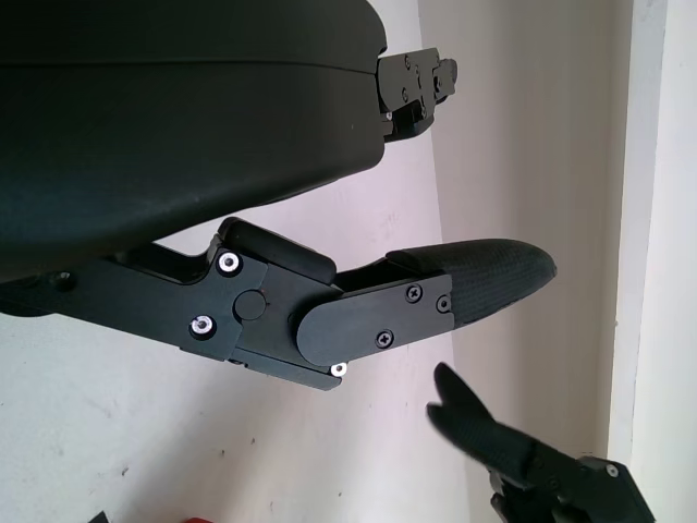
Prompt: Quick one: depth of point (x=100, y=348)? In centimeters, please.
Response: Approximately 16.4 cm.

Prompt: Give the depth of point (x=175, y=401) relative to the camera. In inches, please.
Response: The depth is 7.7 in.

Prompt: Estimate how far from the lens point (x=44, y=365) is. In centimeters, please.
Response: Its depth is about 14.7 cm.

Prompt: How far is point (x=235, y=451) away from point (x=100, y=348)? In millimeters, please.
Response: They're about 99 mm apart.

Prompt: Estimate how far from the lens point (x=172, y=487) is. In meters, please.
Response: It's roughly 0.192 m from the lens.

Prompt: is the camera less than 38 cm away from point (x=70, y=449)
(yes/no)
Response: Yes.

